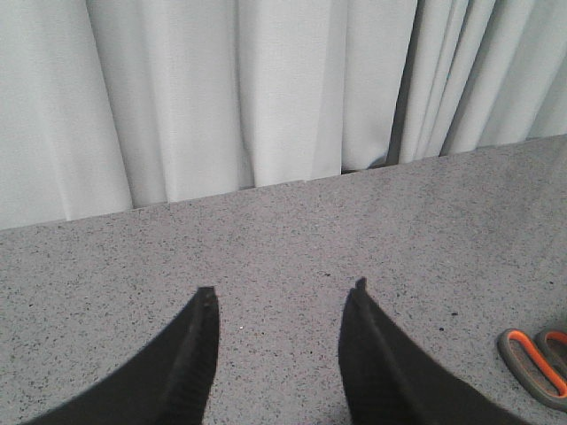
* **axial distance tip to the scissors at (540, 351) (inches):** 8.8
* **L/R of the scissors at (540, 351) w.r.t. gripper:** right
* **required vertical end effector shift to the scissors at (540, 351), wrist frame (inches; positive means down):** 7.9
